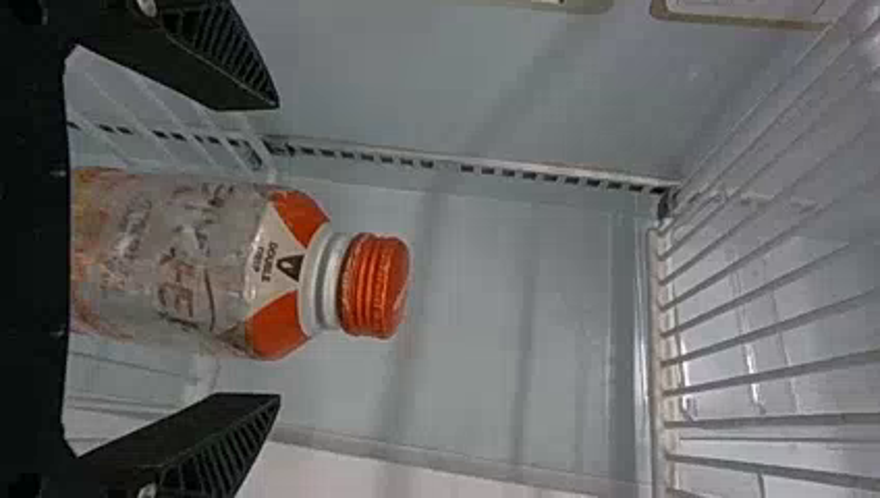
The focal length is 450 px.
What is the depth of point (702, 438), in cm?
23.4
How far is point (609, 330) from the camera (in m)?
0.299
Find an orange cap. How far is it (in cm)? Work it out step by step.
Location: (374, 279)
Edge pixels: (369, 334), (377, 237)
Span in the image = √((377 − 369)² + (334 − 237)²) = 97 px
Physical span ≈ 3.4 cm
Distance = focal length × physical span / span in the image = 450 × 3.4 / 97 = 15.8 cm
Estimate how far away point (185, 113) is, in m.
0.266
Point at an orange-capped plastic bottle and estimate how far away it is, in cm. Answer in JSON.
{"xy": [218, 270], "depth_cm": 14.2}
